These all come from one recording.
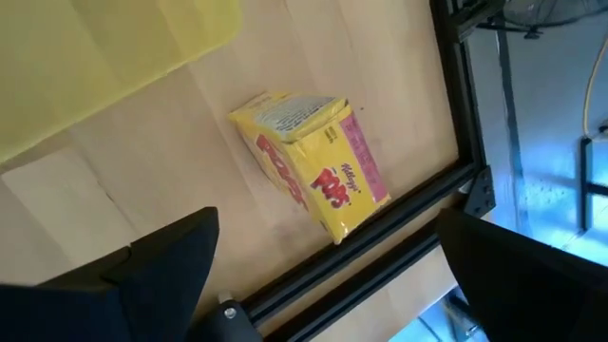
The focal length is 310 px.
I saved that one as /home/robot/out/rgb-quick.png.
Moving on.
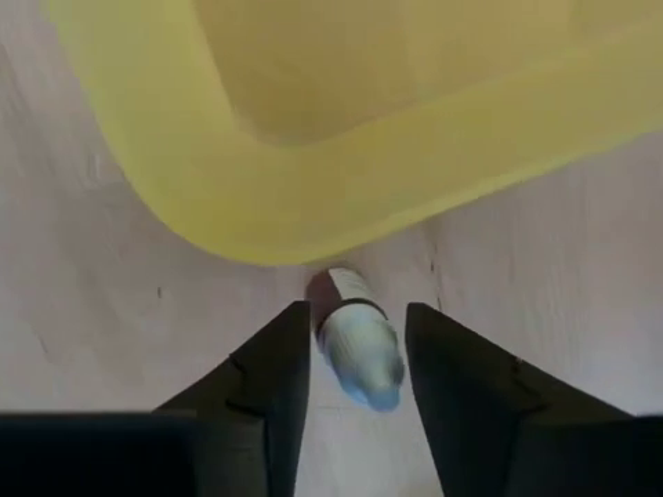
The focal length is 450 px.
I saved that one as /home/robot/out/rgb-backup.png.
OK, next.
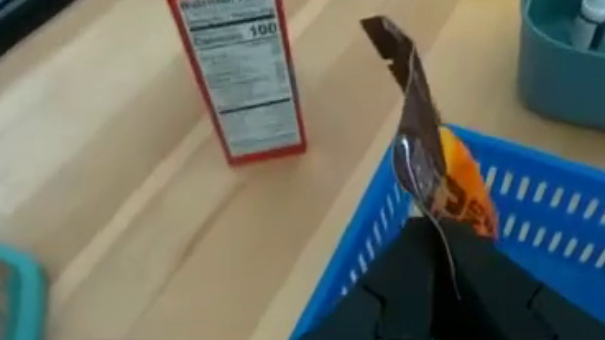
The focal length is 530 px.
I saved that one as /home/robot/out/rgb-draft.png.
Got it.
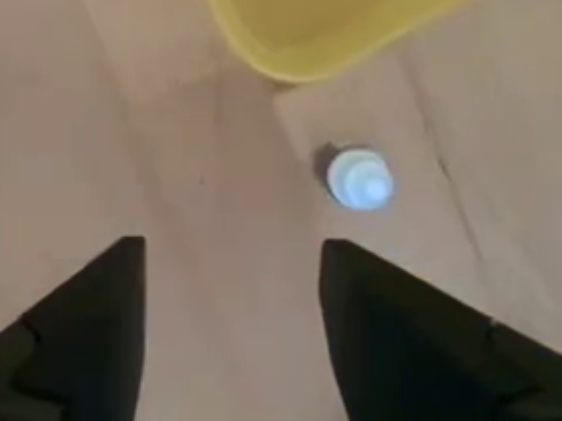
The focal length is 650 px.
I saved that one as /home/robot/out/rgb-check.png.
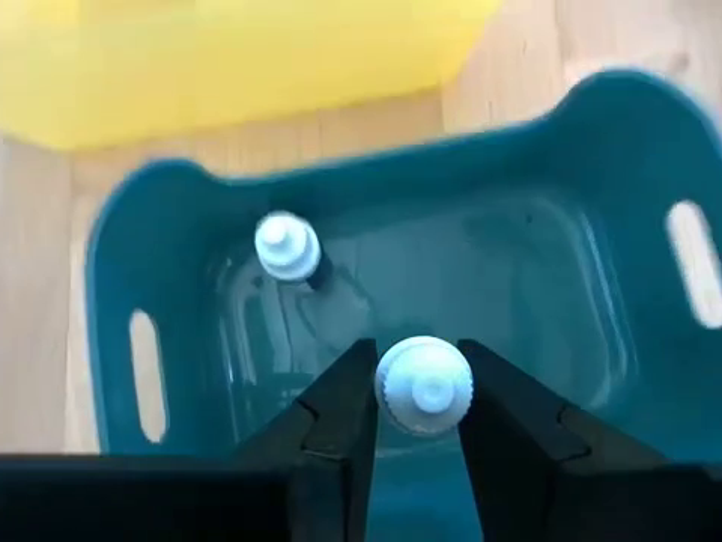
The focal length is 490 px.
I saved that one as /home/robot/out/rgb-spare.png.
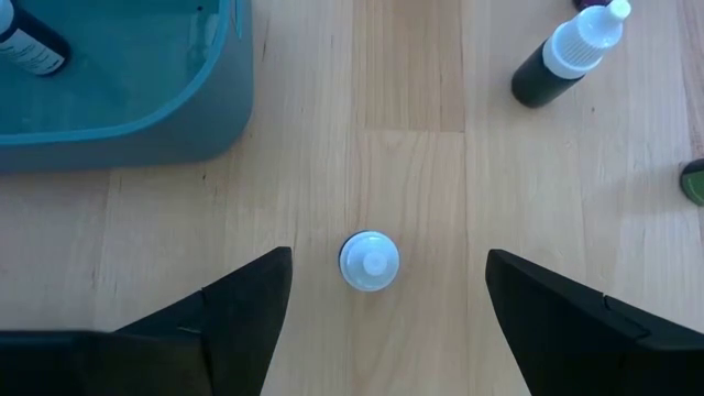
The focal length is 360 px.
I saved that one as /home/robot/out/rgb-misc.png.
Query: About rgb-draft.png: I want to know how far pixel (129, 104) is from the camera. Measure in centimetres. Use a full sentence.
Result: The estimated depth of pixel (129, 104) from the camera is 32.4 cm.
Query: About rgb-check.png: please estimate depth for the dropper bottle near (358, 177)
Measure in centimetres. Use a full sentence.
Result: The dropper bottle near (358, 177) has a depth from the camera of 18.7 cm.
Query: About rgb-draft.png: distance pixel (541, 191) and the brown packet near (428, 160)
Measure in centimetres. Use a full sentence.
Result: The vector from pixel (541, 191) to the brown packet near (428, 160) has a length of 12.6 cm.
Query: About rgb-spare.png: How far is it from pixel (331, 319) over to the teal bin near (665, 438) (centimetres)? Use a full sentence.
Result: Taking depth into account, pixel (331, 319) and the teal bin near (665, 438) are 10.7 cm apart.
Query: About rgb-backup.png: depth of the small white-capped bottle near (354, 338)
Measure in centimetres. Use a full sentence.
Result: The camera's distance to the small white-capped bottle near (354, 338) comes out to 10.3 cm.
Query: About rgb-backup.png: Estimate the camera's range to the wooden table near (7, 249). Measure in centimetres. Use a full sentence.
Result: The wooden table near (7, 249) is at a depth of 11.6 cm.
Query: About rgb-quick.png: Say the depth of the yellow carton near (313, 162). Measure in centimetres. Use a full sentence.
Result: Judging by eye, the yellow carton near (313, 162) is 15.4 cm from the camera.
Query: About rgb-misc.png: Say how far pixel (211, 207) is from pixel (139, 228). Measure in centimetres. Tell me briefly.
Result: The distance from pixel (211, 207) to pixel (139, 228) is 2.9 cm.
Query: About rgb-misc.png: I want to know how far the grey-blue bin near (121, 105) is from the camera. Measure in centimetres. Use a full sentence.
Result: Measured from the camera, the grey-blue bin near (121, 105) is 14.1 cm away.
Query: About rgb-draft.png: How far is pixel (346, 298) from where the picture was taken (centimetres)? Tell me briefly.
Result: From the lens, pixel (346, 298) is about 7.1 cm away.
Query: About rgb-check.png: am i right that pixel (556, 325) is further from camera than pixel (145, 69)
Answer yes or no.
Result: yes
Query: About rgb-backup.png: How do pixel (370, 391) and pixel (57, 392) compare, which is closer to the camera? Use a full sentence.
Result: Of pixel (370, 391) and pixel (57, 392), the camera is closer to pixel (370, 391).
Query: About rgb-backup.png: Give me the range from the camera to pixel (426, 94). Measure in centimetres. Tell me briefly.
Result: The distance between the lens and pixel (426, 94) is 11.9 cm.
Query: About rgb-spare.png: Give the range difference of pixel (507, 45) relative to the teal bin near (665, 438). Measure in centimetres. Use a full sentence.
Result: Compared with the teal bin near (665, 438), pixel (507, 45) is farther from the lens by 5.0 cm.
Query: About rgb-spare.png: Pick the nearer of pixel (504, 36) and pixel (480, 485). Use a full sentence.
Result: Looking at pixel (504, 36) and pixel (480, 485), the camera sits closer to pixel (480, 485).
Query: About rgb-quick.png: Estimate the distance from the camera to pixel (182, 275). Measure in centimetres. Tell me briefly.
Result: Measured from the camera, pixel (182, 275) is 8.1 cm away.
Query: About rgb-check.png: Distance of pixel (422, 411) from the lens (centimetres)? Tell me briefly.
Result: The camera's distance to pixel (422, 411) comes out to 7.7 cm.
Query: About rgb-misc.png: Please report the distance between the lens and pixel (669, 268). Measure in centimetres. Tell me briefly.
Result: The camera is separated from pixel (669, 268) by 13.9 cm.
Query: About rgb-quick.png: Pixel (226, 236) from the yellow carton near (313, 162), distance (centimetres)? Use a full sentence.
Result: Measured in 3D, the distance from pixel (226, 236) to the yellow carton near (313, 162) is 15.4 cm.
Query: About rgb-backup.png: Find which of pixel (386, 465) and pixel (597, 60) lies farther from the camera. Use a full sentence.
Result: From the camera's viewpoint, the farther of pixel (386, 465) and pixel (597, 60) is pixel (386, 465).
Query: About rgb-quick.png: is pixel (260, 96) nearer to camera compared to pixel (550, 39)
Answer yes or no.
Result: yes
